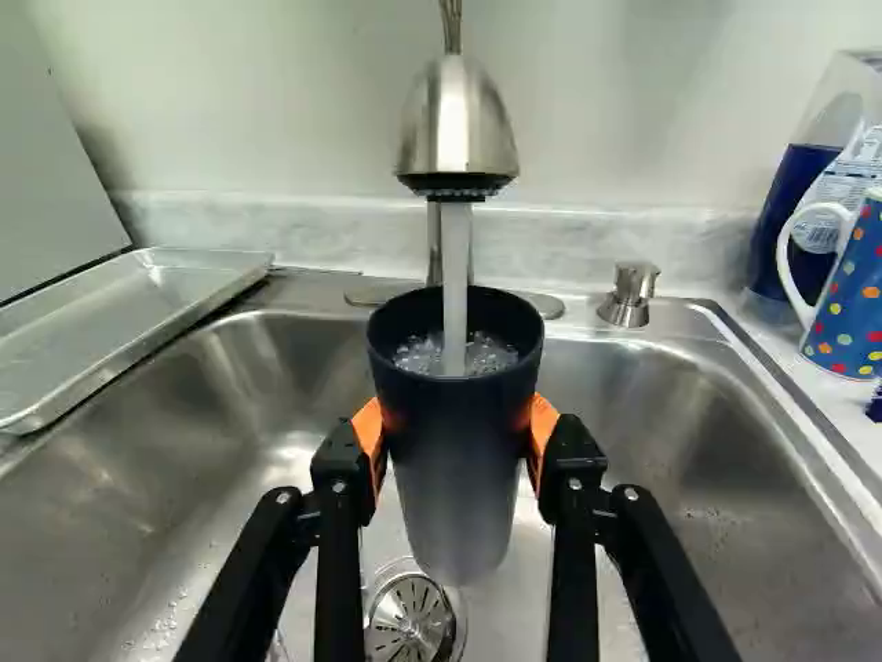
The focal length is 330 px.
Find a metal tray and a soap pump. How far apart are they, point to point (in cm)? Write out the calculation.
Metal tray: at (123, 324), depth ≈ 35.0 cm
Soap pump: at (630, 293), depth ≈ 32.9 cm
Offset across the image ≈ 54.2 cm
Depth offset = 35.0 - 32.9 = 2.1 cm
Total distance = √(offset across the image² + depth offset²) = √(54.2² + 2.1²) = 54.2 cm
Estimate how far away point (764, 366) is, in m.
0.287
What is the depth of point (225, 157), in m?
0.433
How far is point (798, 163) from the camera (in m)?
0.273
